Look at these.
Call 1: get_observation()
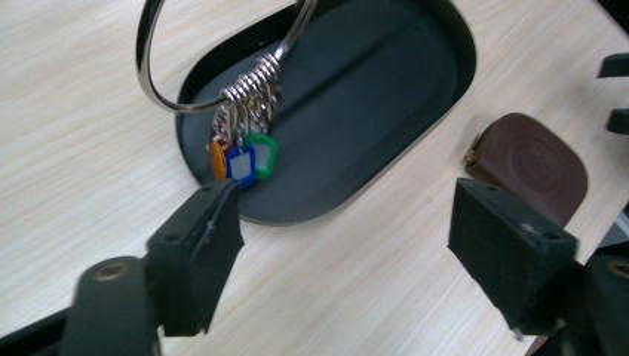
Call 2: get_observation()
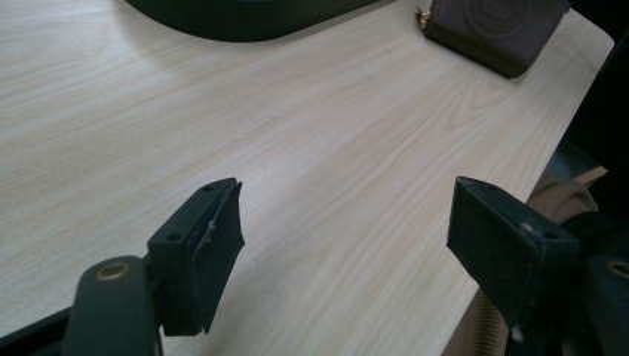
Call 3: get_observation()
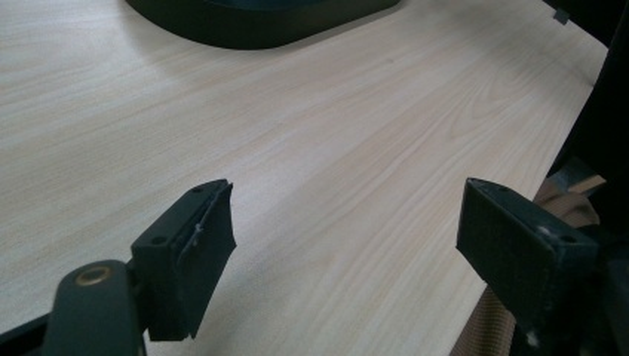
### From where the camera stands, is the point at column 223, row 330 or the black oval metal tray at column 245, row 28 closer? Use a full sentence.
The nearer to the camera, of the point at column 223, row 330 and the black oval metal tray at column 245, row 28, is the point at column 223, row 330.

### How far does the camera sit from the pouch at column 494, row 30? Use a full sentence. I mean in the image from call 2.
The depth of the pouch at column 494, row 30 is 278 mm.

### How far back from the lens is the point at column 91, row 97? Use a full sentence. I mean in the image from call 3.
By my estimate, the point at column 91, row 97 is 164 mm from the camera.

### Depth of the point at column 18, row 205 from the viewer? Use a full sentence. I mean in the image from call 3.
The depth of the point at column 18, row 205 is 129 mm.

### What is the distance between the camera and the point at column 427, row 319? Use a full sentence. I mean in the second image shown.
The point at column 427, row 319 lies at roughly 156 mm from the camera.

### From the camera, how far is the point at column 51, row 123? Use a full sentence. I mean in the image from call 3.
From where the picture was taken, the point at column 51, row 123 is about 150 mm away.

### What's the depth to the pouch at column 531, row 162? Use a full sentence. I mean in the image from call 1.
The z-distance from the camera to the pouch at column 531, row 162 is 293 mm.

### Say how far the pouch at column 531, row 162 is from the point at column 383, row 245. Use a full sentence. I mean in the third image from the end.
distance from the pouch at column 531, row 162 to the point at column 383, row 245 is roughly 160 mm

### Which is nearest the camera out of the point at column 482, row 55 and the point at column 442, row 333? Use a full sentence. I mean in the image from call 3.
In the comparison between the point at column 482, row 55 and the point at column 442, row 333, the closer to the camera is the point at column 442, row 333.

